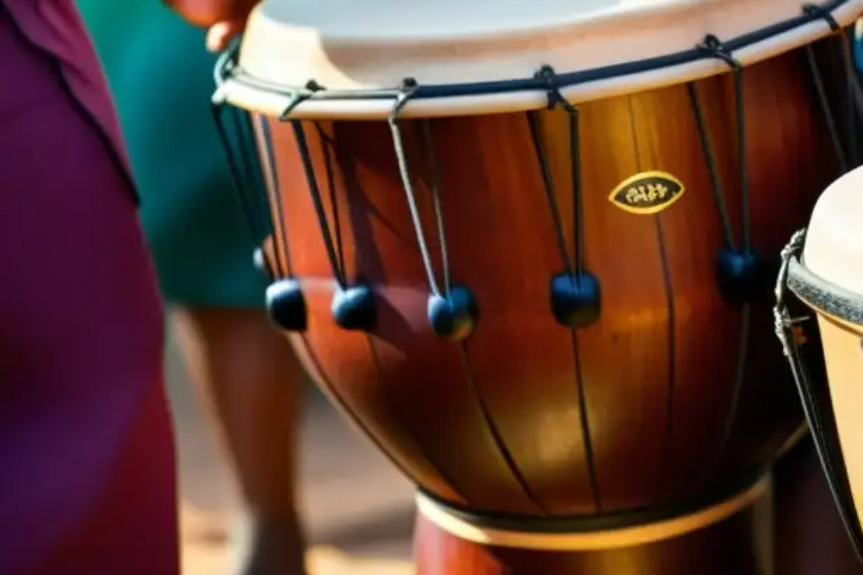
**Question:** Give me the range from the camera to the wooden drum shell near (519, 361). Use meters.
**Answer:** 1.565 m

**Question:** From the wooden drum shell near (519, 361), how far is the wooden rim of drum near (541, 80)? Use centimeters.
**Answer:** 16.8 cm

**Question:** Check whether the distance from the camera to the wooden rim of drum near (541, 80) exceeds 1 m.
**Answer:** Yes

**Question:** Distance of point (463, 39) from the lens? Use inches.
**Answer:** 59.5 in

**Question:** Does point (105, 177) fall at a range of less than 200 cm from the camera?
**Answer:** Yes

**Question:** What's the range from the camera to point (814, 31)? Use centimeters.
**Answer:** 158.1 cm

